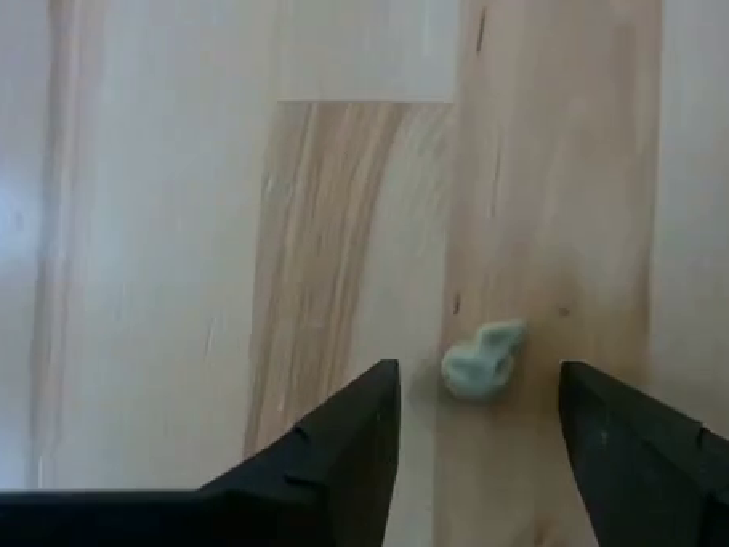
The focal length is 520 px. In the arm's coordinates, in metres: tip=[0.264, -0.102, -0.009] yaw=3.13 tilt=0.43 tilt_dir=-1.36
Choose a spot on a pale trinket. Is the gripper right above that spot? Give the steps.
Pale trinket: pixel (483, 358)
Where the gripper would land: (483, 384)
Gap right in the picture ≈ 0.000 m
Gap up in the picture ≈ 0.005 m
Picture right, in the arm's axes = (cos(yaw), sin(yaw)) = (cos(3.13), sin(3.13)) = (-1.000, 0.012)
Picture up, in the arm's axes = (-sin(yaw), cos(yaw)) = (-0.012, -1.000)
Move = gap right * picture right + gap up * picture up = 0.000 * (-1.000, 0.012) + 0.005 * (-0.012, -1.000) = (0.000, -0.005) m
Target = tip + move = (0.264, -0.102) + (0.000, -0.005) = (0.264, -0.107) m
Length of the move = sqrt(0.000^2 + (-0.005)^2) = 0.005 m
Lined up (within 0.02 m)? 0.005 < 0.02, so yes
